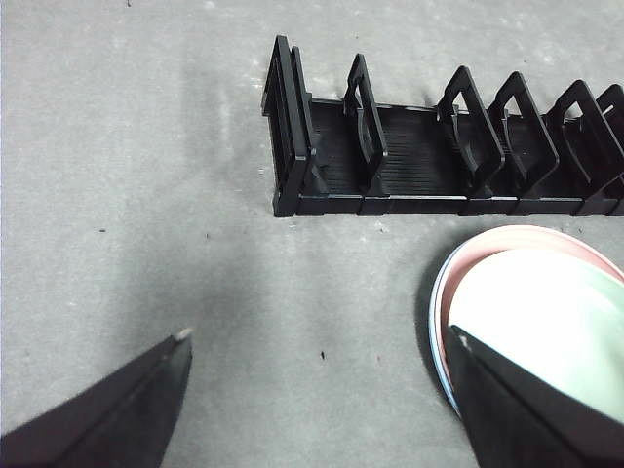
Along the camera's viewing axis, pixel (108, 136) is 0.36 m out.
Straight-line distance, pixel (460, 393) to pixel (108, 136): 0.34 m.
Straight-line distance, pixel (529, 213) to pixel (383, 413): 0.25 m.
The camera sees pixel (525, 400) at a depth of 0.08 m.
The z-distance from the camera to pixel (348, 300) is 0.34 m.
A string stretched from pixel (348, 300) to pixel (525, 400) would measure 0.26 m.
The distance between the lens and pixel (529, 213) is 0.43 m.
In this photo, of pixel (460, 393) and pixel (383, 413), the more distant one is pixel (383, 413).
